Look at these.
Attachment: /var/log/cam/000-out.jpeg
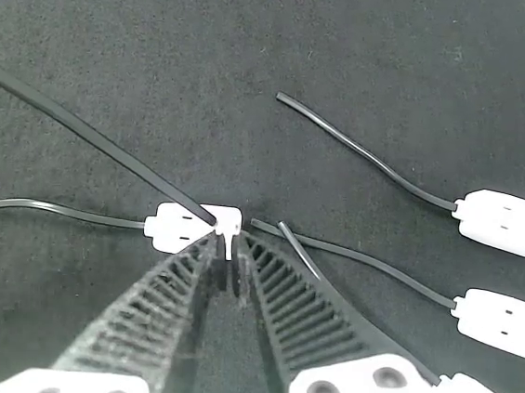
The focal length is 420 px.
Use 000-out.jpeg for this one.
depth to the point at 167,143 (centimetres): 26.9
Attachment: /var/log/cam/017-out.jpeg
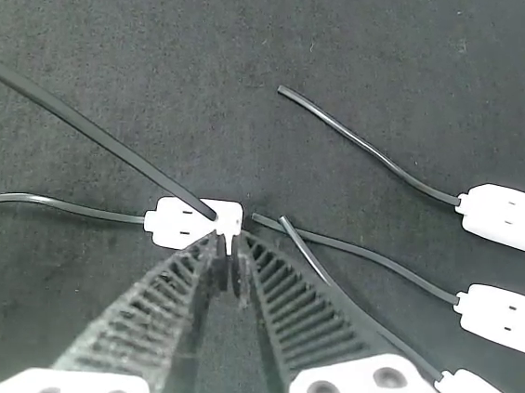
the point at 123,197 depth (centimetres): 25.8
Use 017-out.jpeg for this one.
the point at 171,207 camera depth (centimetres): 24.4
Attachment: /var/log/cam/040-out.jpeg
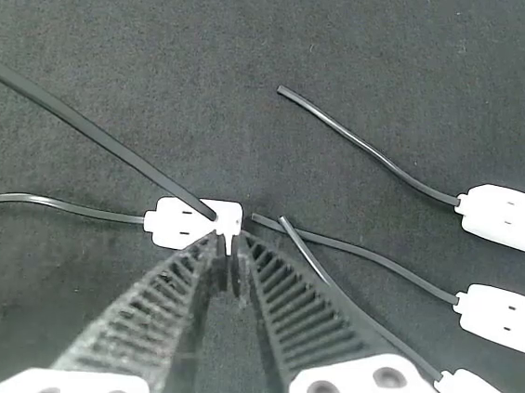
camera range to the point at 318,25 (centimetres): 28.2
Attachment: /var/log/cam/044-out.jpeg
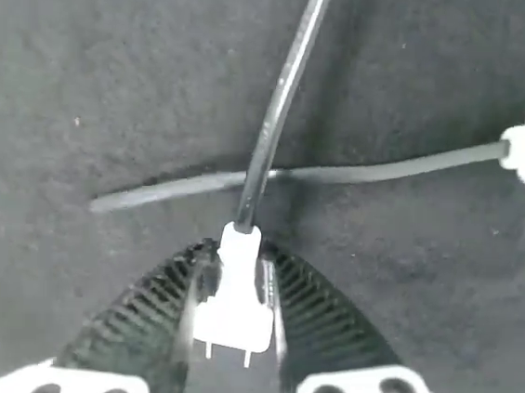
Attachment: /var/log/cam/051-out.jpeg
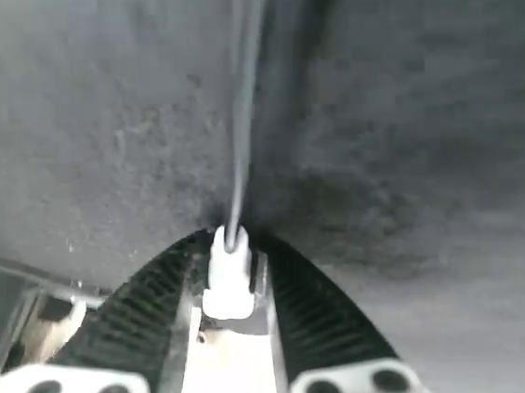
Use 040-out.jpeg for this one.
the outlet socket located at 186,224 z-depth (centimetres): 23.9
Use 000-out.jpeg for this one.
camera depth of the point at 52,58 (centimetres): 27.6
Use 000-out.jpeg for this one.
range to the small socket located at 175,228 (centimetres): 24.2
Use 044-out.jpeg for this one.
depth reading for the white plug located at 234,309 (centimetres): 12.5
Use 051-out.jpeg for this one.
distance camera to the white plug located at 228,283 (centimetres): 12.1
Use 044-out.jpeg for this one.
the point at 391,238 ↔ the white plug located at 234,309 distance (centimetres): 6.3
